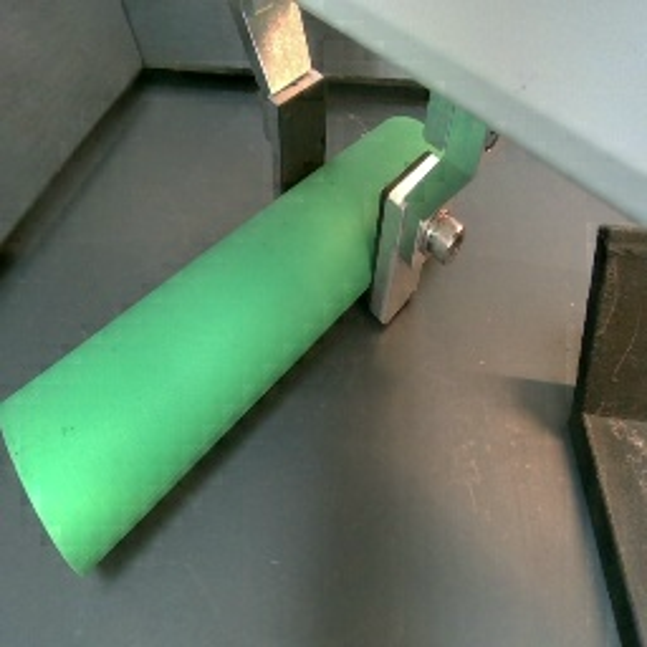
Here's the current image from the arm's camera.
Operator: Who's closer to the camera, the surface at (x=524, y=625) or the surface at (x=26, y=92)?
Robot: the surface at (x=524, y=625)
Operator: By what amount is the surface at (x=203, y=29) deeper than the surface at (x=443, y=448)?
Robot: 11.3 cm
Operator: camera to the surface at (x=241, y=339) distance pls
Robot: 11.4 cm
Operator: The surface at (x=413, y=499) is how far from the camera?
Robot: 10.8 cm
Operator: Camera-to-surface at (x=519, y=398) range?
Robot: 12.4 cm
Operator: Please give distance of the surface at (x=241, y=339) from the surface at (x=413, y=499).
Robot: 5.8 cm
